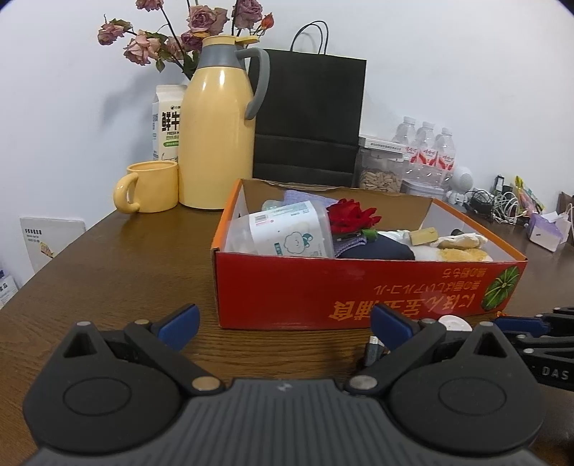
Of the surface at (x=263, y=233) and the surface at (x=354, y=41), the one nearer the lens is the surface at (x=263, y=233).
Along the camera's viewing axis, the surface at (x=280, y=108) is 52 cm out.
Comparing how far the surface at (x=143, y=183) and the surface at (x=443, y=313) are from the camera, the farther is the surface at (x=143, y=183).
The depth of the surface at (x=230, y=60) is 37 cm.
From the viewpoint of this photo, the surface at (x=334, y=51) is 55 cm away.
The direct distance between the surface at (x=280, y=108) and the surface at (x=334, y=51) works out to 24 cm.
